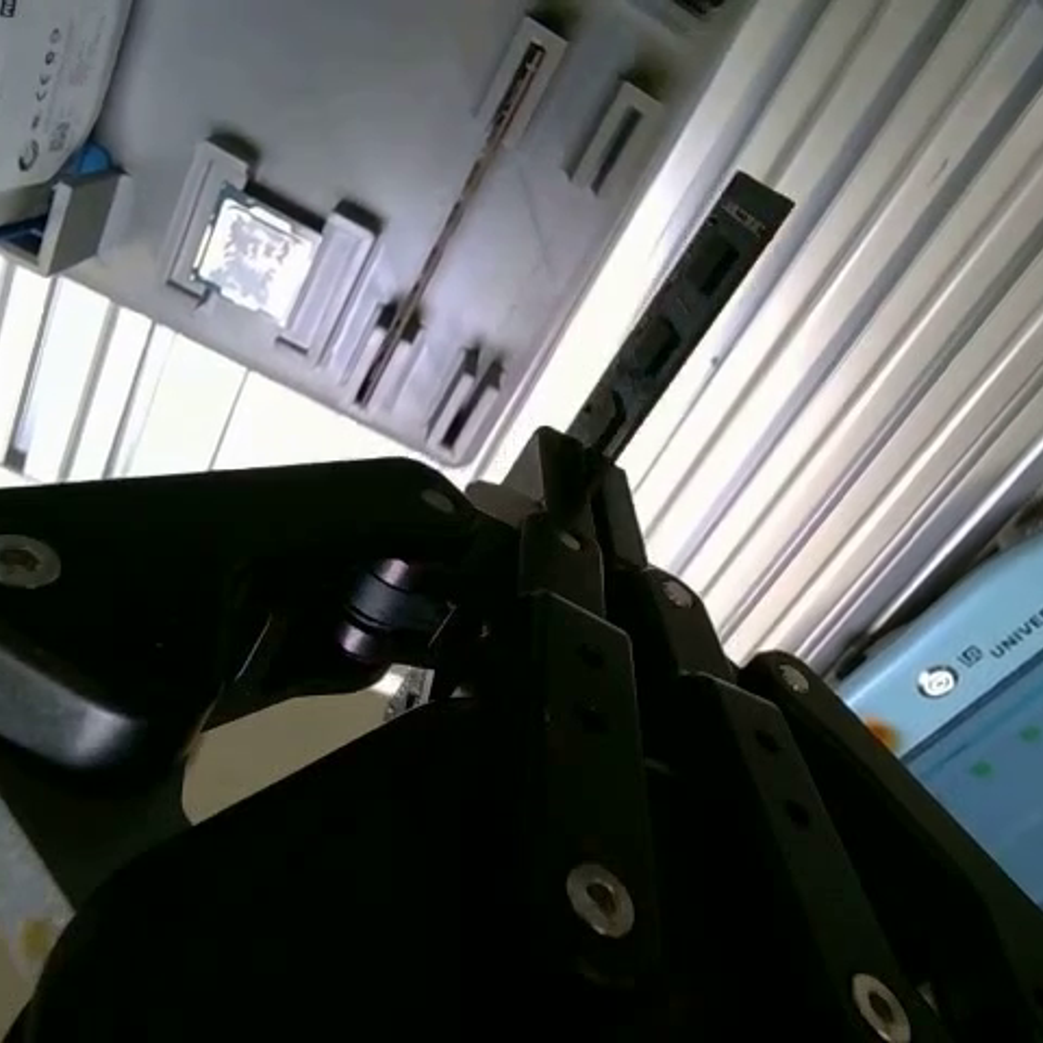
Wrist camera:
What gripper opening do I need for the square silver processor chip? Roughly is fine. Reply in plain English.
=> About 4 cm.
Could you estimate how far the square silver processor chip is from the camera? Roughly is fine. Reply in plain English.
=> 30 cm from the camera.
